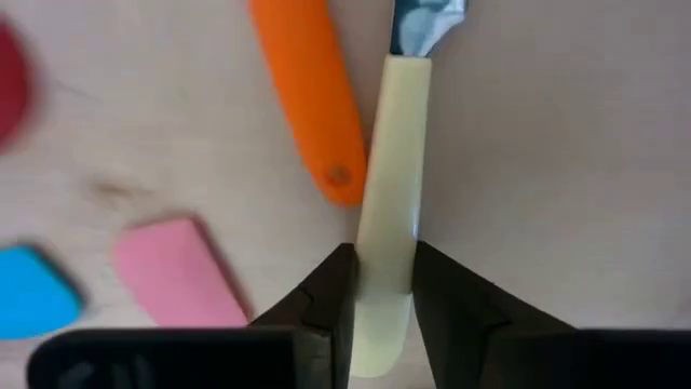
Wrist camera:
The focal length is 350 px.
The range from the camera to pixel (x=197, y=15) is 90 mm.
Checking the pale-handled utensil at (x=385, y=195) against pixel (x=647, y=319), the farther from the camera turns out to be pixel (x=647, y=319).
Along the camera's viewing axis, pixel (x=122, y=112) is 107 mm out.
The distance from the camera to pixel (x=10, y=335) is 166 mm.
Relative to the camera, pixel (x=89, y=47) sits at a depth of 98 mm.
